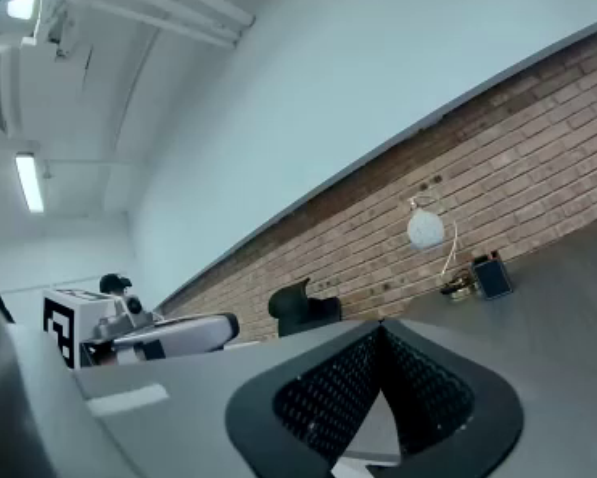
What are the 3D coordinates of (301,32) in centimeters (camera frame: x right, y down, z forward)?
(-6.6, -113.1, 111.4)

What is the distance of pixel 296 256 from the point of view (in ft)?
5.054

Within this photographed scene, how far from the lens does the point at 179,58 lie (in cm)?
203.8

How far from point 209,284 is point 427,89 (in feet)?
7.900

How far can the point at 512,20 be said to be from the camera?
0.425m

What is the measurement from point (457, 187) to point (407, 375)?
98.4cm

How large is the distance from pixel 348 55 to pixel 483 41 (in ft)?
2.016

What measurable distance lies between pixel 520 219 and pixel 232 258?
1.970 m

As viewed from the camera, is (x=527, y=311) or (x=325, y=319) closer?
(x=527, y=311)

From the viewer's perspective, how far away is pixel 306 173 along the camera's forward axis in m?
1.206

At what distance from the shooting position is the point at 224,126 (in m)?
1.689

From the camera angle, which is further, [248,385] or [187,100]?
[187,100]

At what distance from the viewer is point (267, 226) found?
5.047ft

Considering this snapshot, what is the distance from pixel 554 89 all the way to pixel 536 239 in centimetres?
61.8

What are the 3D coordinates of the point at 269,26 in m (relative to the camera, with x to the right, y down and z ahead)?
(-0.294, -1.340, 1.294)

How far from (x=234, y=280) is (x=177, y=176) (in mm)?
1148

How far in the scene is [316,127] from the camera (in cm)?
112.3

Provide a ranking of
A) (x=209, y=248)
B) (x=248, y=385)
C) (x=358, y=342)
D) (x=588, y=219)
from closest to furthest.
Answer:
(x=248, y=385) < (x=358, y=342) < (x=588, y=219) < (x=209, y=248)

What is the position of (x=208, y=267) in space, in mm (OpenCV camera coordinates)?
(-759, 246, 2147)

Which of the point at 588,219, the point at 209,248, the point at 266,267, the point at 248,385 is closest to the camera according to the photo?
the point at 248,385

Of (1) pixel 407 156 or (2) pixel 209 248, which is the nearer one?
(1) pixel 407 156

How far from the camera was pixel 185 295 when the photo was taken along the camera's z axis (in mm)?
3030

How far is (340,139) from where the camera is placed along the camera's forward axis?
1.036 m
